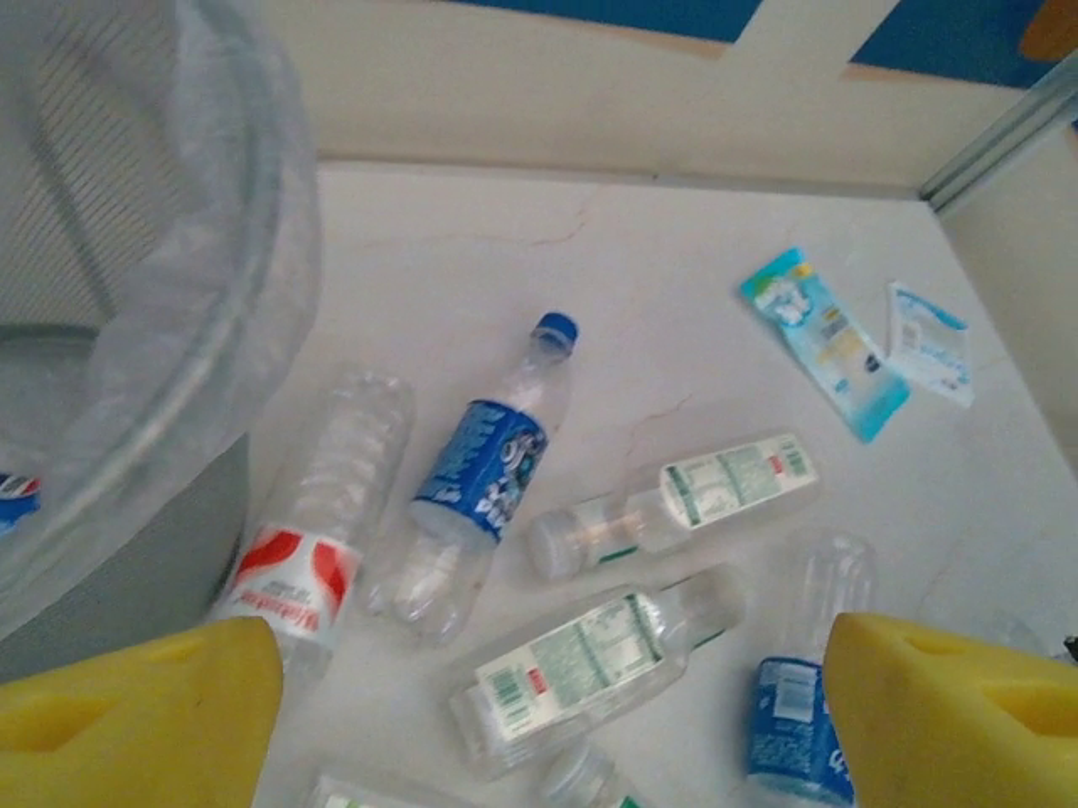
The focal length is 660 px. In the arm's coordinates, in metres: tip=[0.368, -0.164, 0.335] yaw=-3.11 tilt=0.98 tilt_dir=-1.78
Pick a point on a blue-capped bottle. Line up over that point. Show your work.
Blue-capped bottle: pixel (465, 504)
Spot straight below the gripper: (355, 727)
Offset right in the picture ≈ 0.041 m
Offset up in the picture ≈ 0.111 m
Picture right, in the arm's axes = (cos(yaw), sin(yaw)) = (cos(-3.11), sin(-3.11)) = (-1.000, -0.032)
Picture up, in the arm's axes = (-sin(yaw), cos(yaw)) = (0.032, -1.000)
Move = offset right * picture right + offset up * picture up = 0.041 * (-1.000, -0.032) + 0.111 * (0.032, -1.000) = (-0.037, -0.112) m
New position = tip + move = (0.368, -0.164) + (-0.037, -0.112) = (0.331, -0.276) m
Distance to move = sqrt((-0.037)^2 + (-0.112)^2) = 0.118 m
Lined up already (within 0.02 m)? 0.118 >= 0.02, so no
